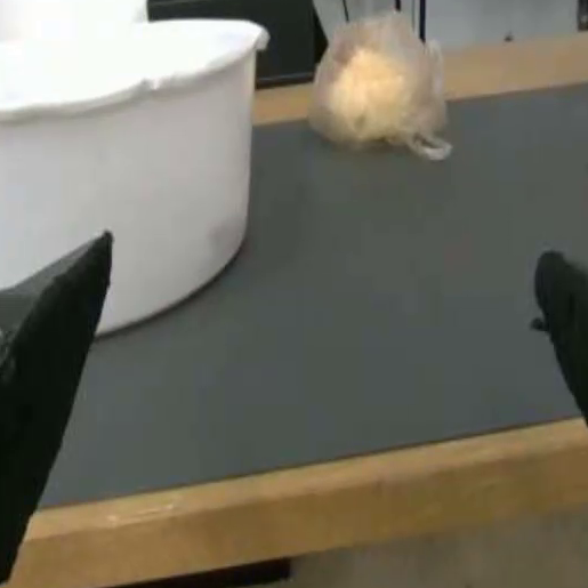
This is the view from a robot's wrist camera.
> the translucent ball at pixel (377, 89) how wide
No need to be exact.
11 centimeters
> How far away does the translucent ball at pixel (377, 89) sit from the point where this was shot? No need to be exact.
45 centimeters
